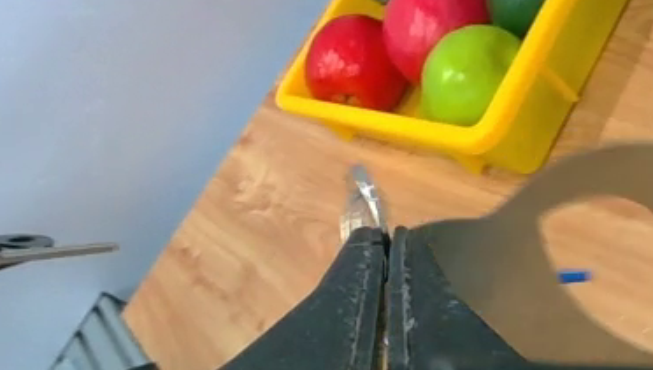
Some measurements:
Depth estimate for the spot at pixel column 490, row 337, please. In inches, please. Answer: Its depth is about 3.6 inches.
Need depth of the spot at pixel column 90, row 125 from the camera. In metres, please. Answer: 0.734 metres.
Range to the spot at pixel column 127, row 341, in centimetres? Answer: It's about 70.1 centimetres away.
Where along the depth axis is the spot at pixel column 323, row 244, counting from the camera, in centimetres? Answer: 55.8 centimetres from the camera.
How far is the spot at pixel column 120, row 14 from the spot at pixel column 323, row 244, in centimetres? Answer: approx 32.5 centimetres
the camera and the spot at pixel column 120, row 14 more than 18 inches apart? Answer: yes
